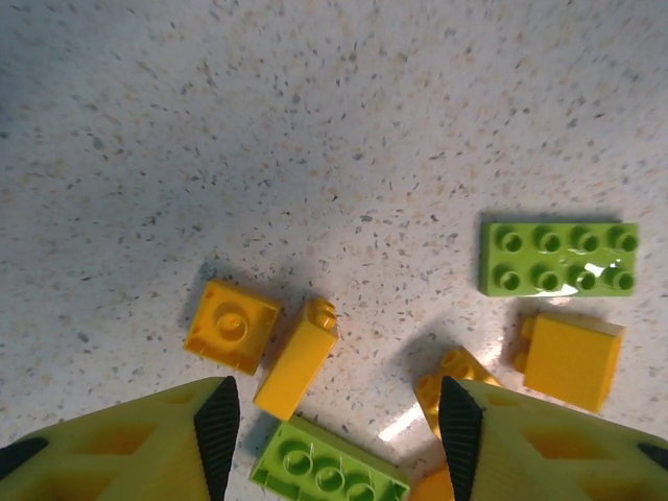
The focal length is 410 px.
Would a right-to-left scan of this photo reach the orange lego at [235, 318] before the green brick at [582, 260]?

no

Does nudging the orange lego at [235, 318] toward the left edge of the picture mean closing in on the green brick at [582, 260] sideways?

no

